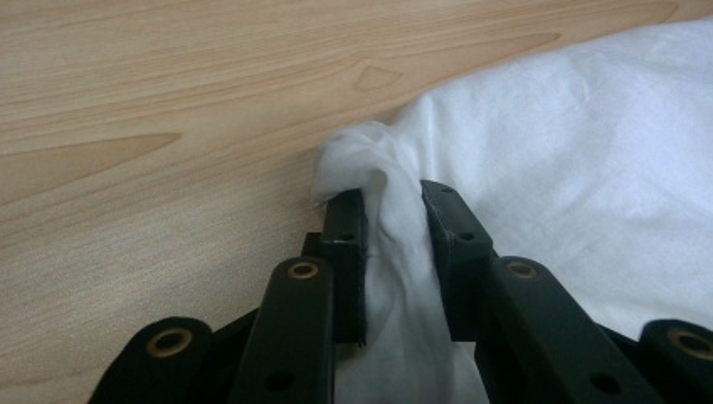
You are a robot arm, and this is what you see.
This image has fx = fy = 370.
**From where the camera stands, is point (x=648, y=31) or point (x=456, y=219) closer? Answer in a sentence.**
It looks like point (x=456, y=219) is nearer.

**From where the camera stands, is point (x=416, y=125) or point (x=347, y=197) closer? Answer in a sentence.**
It looks like point (x=347, y=197) is nearer.

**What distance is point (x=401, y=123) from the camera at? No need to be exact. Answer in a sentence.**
I'd say 11 centimeters.

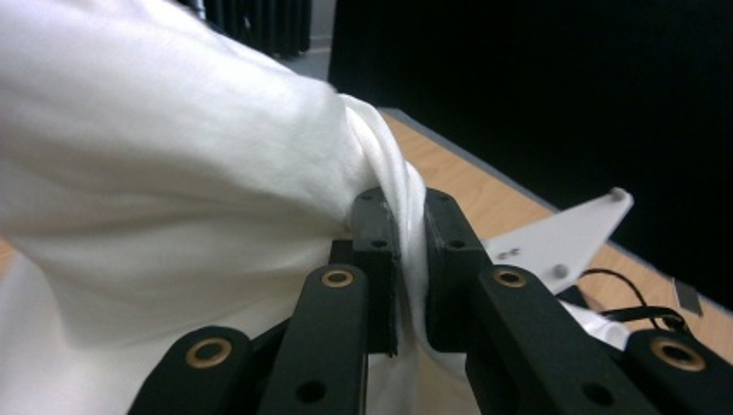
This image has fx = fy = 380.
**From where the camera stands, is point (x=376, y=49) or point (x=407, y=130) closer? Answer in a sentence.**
It looks like point (x=407, y=130) is nearer.

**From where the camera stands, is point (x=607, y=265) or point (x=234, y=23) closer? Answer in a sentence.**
It looks like point (x=607, y=265) is nearer.

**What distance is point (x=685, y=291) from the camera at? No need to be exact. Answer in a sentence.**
I'd say 38 centimeters.

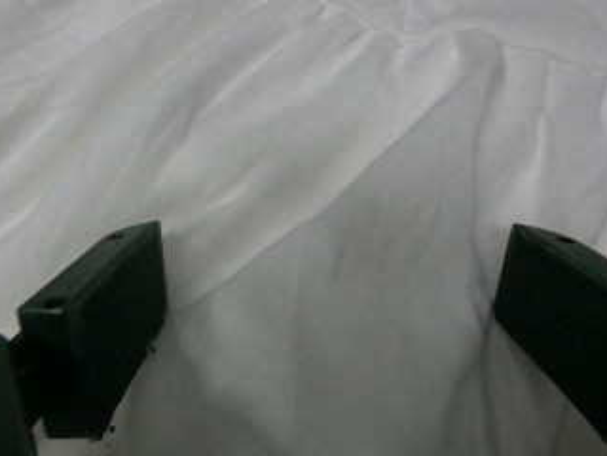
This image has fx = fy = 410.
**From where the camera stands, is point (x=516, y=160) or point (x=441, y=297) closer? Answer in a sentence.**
It looks like point (x=441, y=297) is nearer.

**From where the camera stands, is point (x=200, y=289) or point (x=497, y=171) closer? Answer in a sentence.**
It looks like point (x=200, y=289) is nearer.

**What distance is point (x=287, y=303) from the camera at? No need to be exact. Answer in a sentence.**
I'd say 10 centimeters.

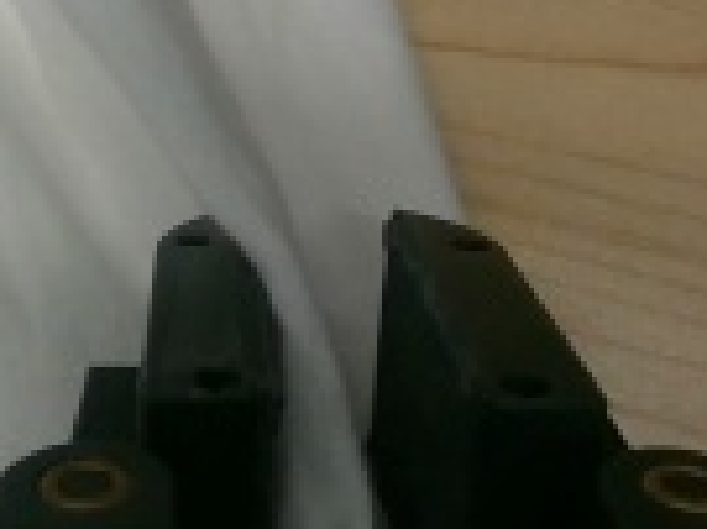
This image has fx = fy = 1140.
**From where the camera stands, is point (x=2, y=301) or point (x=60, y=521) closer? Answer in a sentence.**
It looks like point (x=60, y=521) is nearer.

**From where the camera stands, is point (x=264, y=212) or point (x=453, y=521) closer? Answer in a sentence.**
It looks like point (x=453, y=521) is nearer.

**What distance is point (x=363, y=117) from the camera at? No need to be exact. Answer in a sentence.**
I'd say 11 centimeters.

